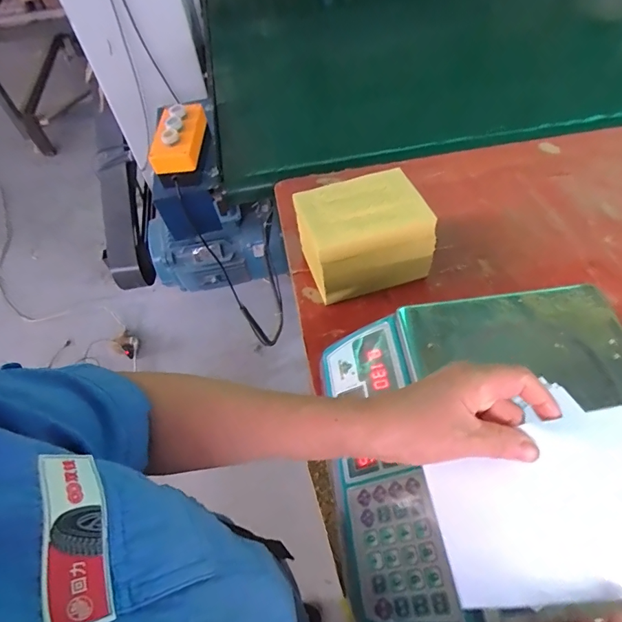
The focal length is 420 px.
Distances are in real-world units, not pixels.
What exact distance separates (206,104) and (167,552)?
0.890 meters

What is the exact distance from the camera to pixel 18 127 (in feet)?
6.438

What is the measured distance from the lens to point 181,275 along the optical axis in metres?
1.402

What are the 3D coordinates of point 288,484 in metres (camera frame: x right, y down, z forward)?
(-0.067, 0.521, 1.260)

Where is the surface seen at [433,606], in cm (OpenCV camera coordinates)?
(9.9, 24.0, 34.0)

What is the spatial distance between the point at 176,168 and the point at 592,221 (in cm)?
68.7

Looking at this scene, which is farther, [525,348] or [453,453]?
[525,348]

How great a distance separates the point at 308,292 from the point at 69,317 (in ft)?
4.547

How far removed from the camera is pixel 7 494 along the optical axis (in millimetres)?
177

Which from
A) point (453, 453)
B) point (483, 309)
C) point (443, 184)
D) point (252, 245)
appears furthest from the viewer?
point (252, 245)

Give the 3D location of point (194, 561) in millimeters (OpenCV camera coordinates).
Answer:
(-60, 130, 217)

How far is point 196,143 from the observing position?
73.5 cm

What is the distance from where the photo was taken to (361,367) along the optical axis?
1.589 feet

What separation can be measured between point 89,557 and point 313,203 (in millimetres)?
463

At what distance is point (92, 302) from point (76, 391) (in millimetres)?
1483

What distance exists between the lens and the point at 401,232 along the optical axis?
1.760 feet

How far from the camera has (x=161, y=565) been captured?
0.654 ft

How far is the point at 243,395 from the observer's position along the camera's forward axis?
0.347 m

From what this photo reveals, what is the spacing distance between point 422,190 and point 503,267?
182mm

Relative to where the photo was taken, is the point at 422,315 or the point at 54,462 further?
the point at 422,315

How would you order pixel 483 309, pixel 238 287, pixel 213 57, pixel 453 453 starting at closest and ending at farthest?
1. pixel 453 453
2. pixel 483 309
3. pixel 213 57
4. pixel 238 287

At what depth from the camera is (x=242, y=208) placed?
1232mm

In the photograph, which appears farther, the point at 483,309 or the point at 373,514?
the point at 483,309
